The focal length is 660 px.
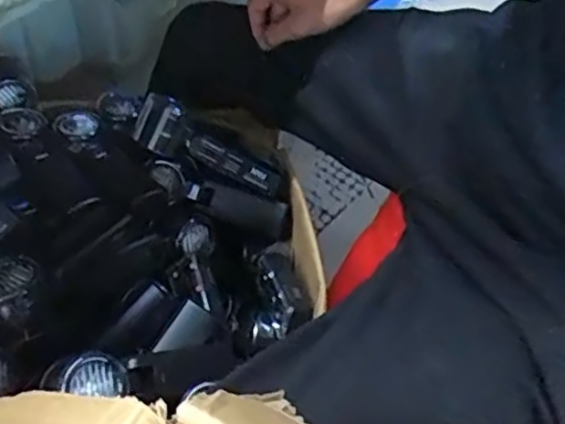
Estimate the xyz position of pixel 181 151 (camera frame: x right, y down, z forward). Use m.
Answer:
(-0.105, -0.063, 0.681)

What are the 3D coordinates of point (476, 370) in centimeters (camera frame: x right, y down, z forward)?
(12.8, 10.5, 44.8)

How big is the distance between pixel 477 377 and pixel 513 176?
0.477 feet

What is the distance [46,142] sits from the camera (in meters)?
0.682

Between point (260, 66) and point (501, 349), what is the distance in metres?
0.468

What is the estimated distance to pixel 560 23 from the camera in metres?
0.489

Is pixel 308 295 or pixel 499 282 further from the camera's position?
pixel 308 295

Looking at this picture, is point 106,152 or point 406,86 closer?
point 406,86

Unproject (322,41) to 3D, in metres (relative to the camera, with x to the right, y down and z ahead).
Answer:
(0.039, -0.166, 0.652)

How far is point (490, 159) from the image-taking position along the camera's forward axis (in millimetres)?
502

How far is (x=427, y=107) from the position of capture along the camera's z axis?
0.556m

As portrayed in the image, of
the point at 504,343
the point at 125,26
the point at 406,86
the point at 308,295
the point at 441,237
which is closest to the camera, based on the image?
the point at 504,343

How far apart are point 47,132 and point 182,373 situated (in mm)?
301

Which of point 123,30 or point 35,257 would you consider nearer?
point 35,257

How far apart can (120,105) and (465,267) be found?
1.333 ft

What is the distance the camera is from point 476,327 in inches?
18.36

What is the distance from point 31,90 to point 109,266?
0.216 m

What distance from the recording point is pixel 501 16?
55.6 cm

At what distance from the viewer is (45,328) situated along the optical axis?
56.5cm

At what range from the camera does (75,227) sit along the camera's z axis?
2.000 feet

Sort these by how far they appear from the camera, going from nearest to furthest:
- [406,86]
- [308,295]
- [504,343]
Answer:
[504,343] → [406,86] → [308,295]

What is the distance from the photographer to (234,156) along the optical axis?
2.293 feet

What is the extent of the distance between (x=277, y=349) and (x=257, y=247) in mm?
248
